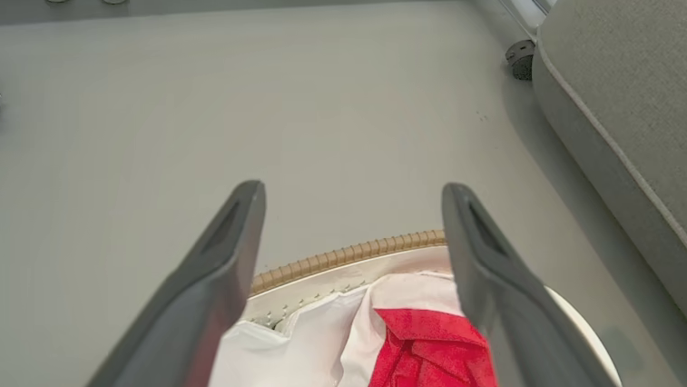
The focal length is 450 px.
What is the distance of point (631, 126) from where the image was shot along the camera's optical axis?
45.0cm

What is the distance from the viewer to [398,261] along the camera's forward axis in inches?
13.23

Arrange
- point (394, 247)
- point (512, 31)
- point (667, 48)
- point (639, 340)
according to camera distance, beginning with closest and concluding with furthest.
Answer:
1. point (394, 247)
2. point (667, 48)
3. point (639, 340)
4. point (512, 31)

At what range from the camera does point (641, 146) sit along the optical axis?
0.446 meters

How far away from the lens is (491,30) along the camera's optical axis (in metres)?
0.743

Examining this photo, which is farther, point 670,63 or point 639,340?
point 639,340

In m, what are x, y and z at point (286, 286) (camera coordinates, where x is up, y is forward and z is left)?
(-0.062, 0.300, 0.038)

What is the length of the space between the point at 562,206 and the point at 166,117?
508 mm

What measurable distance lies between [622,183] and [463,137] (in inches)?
7.74

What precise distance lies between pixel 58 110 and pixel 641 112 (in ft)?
2.077

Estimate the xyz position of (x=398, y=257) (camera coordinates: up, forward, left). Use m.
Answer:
(-0.047, 0.332, -0.042)

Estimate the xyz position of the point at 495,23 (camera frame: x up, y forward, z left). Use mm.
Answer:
(296, 756, -264)

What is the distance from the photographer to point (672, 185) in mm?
424

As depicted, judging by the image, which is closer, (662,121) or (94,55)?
(662,121)

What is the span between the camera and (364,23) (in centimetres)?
68.7

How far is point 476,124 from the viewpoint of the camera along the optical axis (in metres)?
0.619

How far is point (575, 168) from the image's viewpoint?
2.000 ft

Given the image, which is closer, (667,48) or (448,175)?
(667,48)

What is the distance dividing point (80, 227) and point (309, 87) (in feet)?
1.053

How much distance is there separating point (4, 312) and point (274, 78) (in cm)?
39.1

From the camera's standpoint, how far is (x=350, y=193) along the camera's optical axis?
0.520 meters

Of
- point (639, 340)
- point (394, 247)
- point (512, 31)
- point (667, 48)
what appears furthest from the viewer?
point (512, 31)

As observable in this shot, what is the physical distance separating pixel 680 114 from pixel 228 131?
47.1 centimetres
